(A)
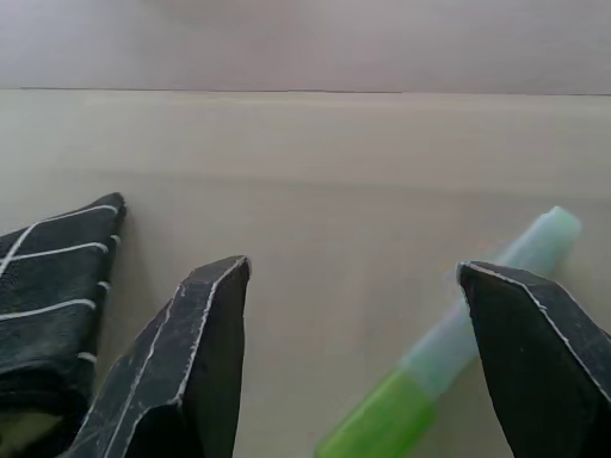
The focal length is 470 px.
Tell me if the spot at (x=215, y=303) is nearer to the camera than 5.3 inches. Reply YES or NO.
YES
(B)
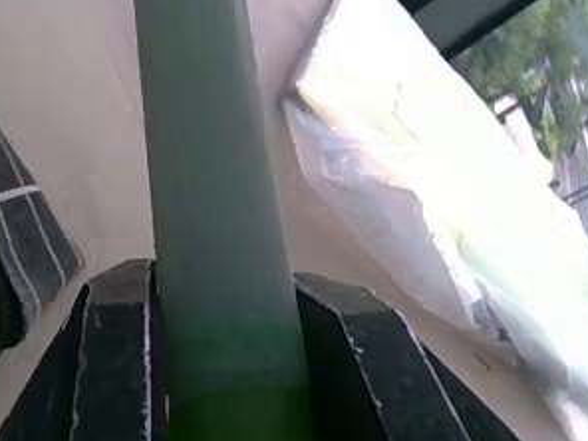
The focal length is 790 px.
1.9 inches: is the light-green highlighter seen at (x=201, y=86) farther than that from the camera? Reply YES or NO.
YES
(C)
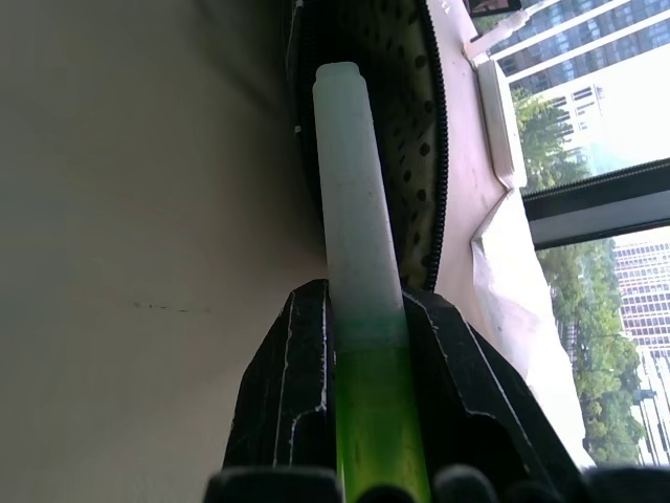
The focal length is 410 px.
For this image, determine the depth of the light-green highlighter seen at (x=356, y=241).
Approximately 3.6 inches
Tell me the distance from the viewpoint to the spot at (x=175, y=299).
Approximately 5.1 inches
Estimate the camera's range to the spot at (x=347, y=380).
Approximately 3.1 inches
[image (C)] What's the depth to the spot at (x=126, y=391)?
Approximately 4.4 inches
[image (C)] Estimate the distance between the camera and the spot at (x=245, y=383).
Approximately 2.5 inches
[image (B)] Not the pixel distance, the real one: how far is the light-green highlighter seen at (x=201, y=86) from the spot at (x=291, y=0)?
Approximately 16.6 inches
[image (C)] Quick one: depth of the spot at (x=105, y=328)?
Approximately 4.4 inches
